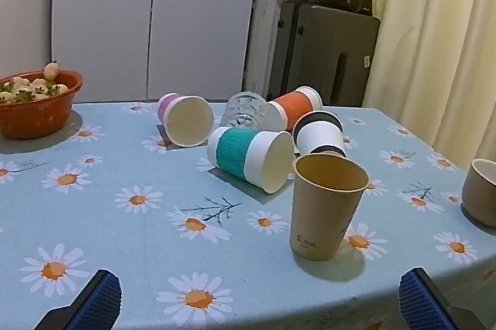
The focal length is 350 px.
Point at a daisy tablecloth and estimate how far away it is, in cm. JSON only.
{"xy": [124, 250], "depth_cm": 30.2}
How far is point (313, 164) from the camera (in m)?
0.334
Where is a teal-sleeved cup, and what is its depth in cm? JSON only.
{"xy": [252, 158], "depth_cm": 39.7}
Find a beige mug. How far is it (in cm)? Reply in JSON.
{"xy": [493, 190], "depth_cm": 38.5}
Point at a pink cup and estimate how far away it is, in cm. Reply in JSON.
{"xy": [186, 120], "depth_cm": 48.4}
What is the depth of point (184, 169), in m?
0.447
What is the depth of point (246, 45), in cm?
175.4
